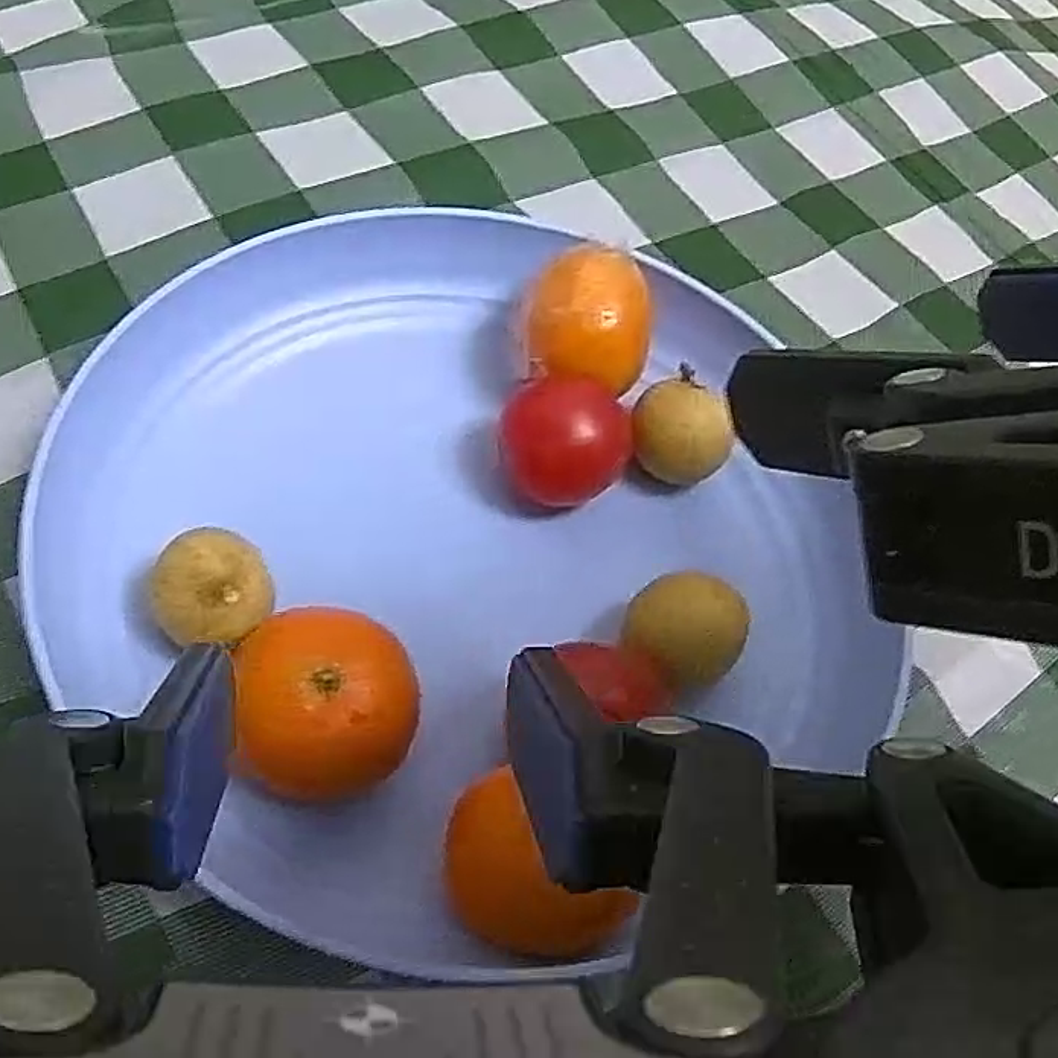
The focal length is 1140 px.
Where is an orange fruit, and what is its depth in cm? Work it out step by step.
Pixel: (318, 676)
Endpoints: (326, 608), (326, 799)
Span in pixels = 799 − 608 = 191 px
Physical span ≈ 3.7 cm
Depth = focal length × physical span / span in pixels = 1140 × 3.7 / 191 = 22.1 cm
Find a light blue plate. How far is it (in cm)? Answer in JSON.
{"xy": [302, 395], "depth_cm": 28.6}
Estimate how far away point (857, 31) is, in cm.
44.3
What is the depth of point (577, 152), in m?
0.37
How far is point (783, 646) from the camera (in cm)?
25.1
